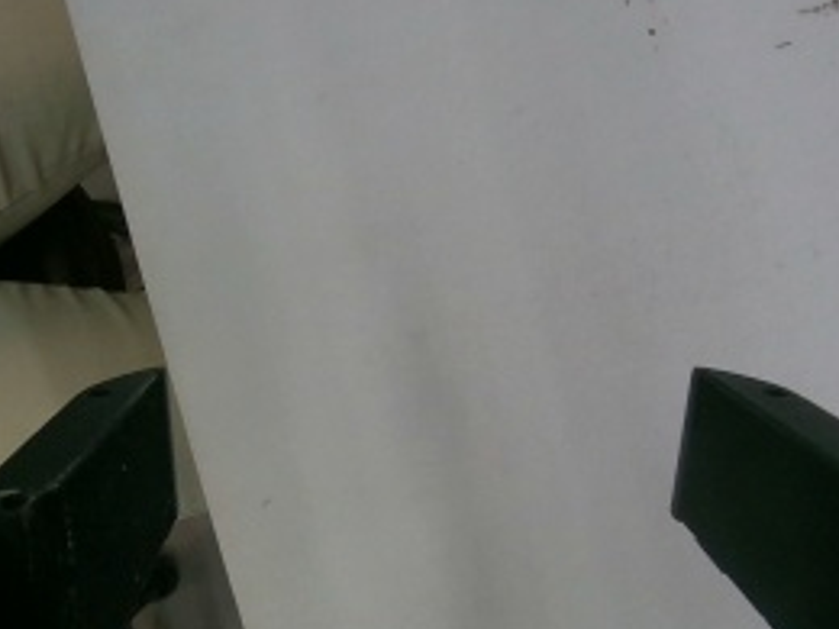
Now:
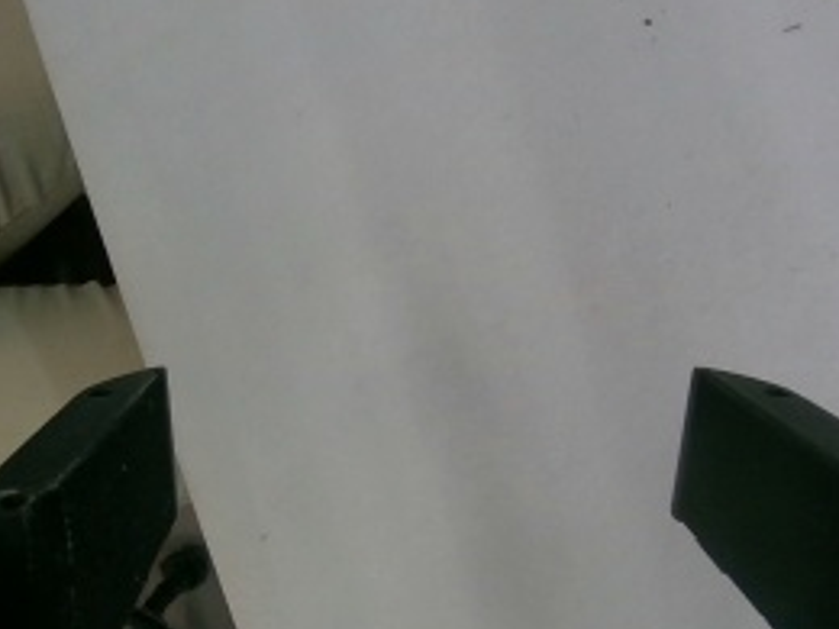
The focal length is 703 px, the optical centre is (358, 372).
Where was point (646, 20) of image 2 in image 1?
[650, 30]
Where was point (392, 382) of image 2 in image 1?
[398, 363]
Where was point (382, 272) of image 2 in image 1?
[392, 256]
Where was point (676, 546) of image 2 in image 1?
[666, 528]
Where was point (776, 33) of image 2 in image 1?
[767, 48]
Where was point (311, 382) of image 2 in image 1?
[319, 361]
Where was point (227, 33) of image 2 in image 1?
[249, 22]
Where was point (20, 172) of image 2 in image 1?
[20, 158]
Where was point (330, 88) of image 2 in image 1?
[348, 79]
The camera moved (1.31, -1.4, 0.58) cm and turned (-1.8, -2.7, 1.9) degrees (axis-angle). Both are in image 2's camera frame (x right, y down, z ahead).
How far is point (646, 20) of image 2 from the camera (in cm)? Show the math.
Same point in image 1: (650, 30)
Lens distortion: small
With the camera's turn undone = (650, 30) rotated by (1.8, 2.7, -1.9) degrees = (682, -16)
Shift in x = 682 − 646 = 36 px
Pixels from centre = 682 − 358 = 324 px
Depth = (focal length × move right − pixels from centre × move ahead) ÷ shift = (703 × 1.31 − 324 × 0.58) ÷ 36 = (920.93 − 187.92) ÷ 36 = 733.01 ÷ 36 = 20.4 cm
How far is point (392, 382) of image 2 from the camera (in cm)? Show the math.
Same point in image 1: (398, 363)
Lens distortion: small
With the camera's turn undone = (398, 363) rotated by (1.8, 2.7, -1.9) degrees = (431, 339)
Shift in y = 339 − 382 = -43 px
Pixels from centre = 339 − 372 = -33 px
Depth = (focal length × move down − pixels from centre × move ahead) ÷ shift = (703 × (-1.4) − (-33) × 0.58) ÷ (-43) = (-984.2 − (-19.14)) ÷ (-43) = -965.06 ÷ (-43) = 22.4 cm
